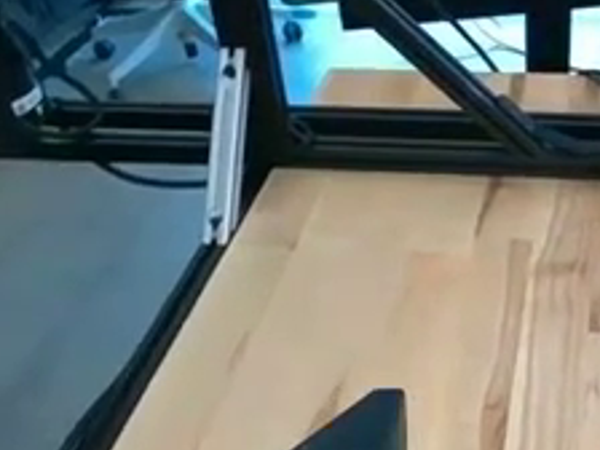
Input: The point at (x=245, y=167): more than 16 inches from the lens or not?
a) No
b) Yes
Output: b
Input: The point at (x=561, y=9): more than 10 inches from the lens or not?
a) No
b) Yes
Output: b
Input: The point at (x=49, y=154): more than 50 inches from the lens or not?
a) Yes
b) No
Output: b
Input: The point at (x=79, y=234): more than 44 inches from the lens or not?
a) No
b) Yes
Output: b
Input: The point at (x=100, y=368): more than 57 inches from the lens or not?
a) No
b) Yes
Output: a
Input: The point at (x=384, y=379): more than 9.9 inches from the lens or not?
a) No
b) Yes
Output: b
